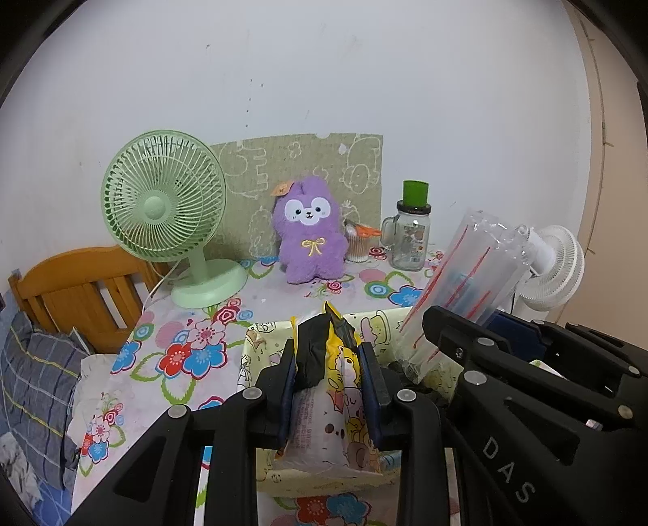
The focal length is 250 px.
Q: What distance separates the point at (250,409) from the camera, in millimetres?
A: 66 millimetres
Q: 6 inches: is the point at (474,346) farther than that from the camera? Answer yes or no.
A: no
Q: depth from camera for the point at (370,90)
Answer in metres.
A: 0.427 metres
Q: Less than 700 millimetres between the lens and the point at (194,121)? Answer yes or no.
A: yes
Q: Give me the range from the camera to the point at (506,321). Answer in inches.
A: 4.0 inches
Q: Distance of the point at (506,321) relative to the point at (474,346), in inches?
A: 1.8 inches
